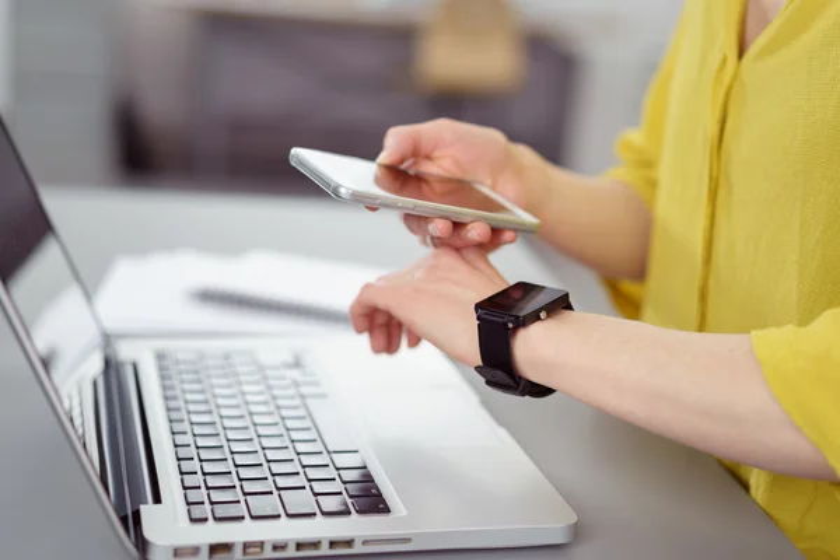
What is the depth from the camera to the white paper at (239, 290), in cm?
103.0
